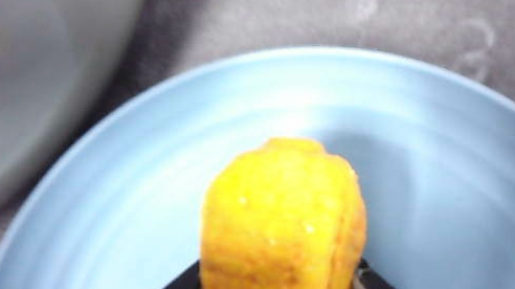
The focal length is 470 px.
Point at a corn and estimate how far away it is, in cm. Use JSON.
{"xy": [283, 243], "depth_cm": 9.7}
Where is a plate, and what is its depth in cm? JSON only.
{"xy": [487, 204], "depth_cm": 13.5}
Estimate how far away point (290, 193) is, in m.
0.10
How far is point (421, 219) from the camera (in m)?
0.14
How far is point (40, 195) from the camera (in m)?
0.15
